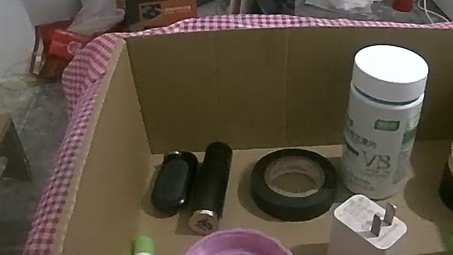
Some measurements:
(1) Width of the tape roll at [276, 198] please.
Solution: In reality, the tape roll at [276, 198] is 6.4 cm wide.
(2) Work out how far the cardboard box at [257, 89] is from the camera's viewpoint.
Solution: The distance between the lens and the cardboard box at [257, 89] is 37.6 cm.
